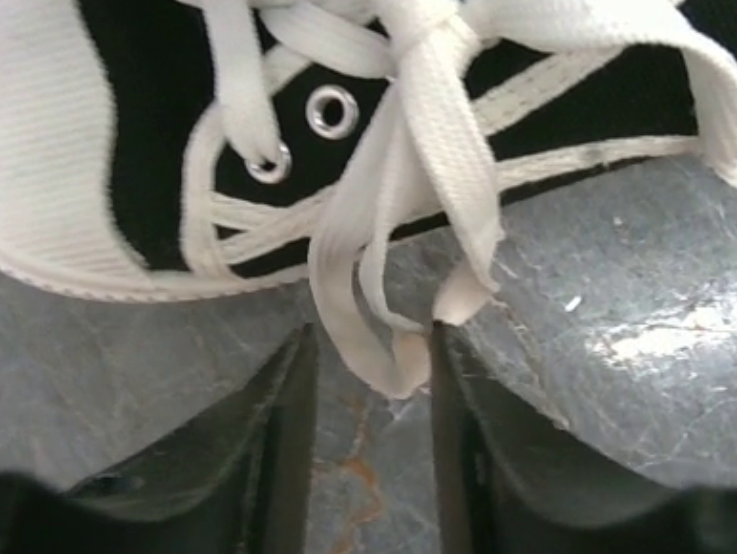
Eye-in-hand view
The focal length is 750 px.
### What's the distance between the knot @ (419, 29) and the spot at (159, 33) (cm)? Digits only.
6

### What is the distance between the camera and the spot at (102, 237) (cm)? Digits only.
15

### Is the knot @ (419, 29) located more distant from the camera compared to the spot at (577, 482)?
yep

